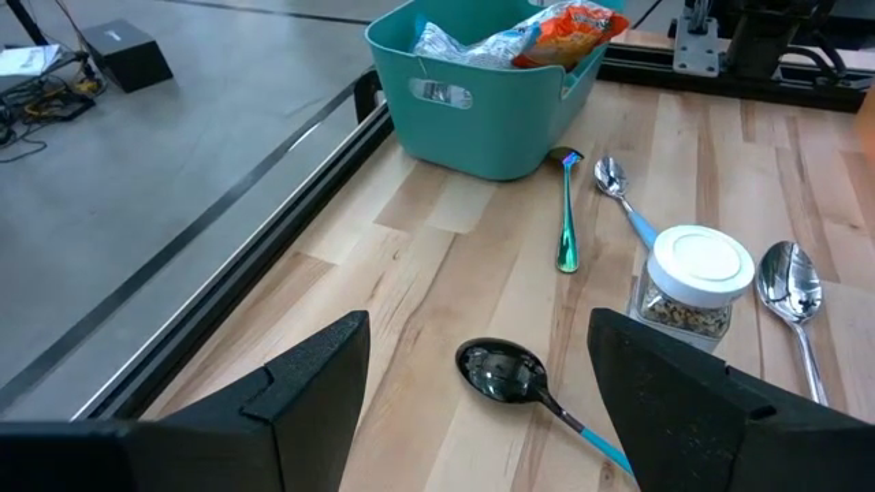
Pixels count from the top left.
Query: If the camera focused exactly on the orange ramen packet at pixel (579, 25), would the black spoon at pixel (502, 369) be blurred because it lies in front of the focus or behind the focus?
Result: in front of the focus
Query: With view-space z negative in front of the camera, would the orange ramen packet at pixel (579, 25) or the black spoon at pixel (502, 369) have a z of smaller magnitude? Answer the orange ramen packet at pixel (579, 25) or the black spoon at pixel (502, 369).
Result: the black spoon
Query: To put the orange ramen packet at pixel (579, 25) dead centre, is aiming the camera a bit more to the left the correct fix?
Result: no
